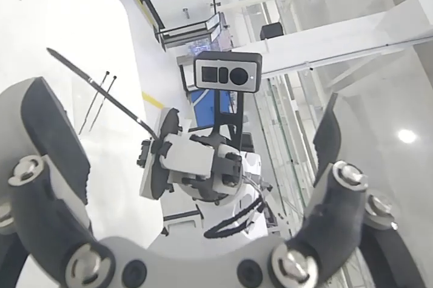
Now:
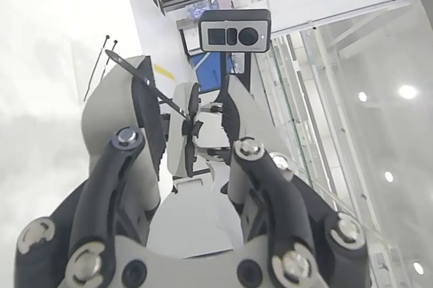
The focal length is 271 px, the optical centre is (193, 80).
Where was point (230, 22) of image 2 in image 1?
[222, 61]
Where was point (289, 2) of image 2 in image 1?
[286, 43]
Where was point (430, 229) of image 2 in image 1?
out of view
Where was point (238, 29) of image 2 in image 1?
[229, 69]
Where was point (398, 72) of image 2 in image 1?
[395, 116]
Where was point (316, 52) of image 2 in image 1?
[313, 93]
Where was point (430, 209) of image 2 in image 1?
out of view
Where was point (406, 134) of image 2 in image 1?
[407, 180]
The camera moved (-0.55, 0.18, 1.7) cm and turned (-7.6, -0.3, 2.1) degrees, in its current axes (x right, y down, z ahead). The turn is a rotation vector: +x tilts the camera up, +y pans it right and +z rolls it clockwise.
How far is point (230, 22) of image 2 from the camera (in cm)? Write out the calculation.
In image 1: (222, 61)
Lens distortion: small
Corrected for the turn = (222, 61) rotated by (7.6, 0.3, -2.1) degrees = (223, 23)
Shift in x = 223 - 230 = -7 px, too small to triangulate
Depth by eye ≈ 24.7 cm
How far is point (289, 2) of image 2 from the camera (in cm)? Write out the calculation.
In image 1: (286, 43)
Lens distortion: small
Corrected for the turn = (286, 43) rotated by (7.6, 0.3, -2.1) degrees = (288, 2)
Shift in x = 288 - 289 = -1 px, too small to triangulate
Depth by eye ≈ 320.1 cm
